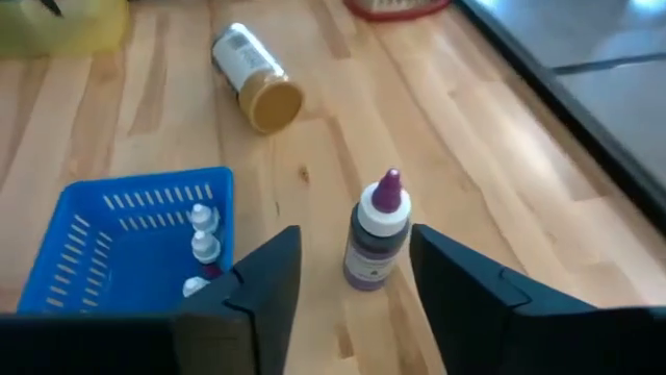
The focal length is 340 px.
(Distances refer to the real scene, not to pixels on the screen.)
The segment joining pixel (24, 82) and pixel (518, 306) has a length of 51.0 centimetres.
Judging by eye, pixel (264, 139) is 33.4 centimetres from the camera.
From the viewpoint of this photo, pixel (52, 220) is 21.1 centimetres away.
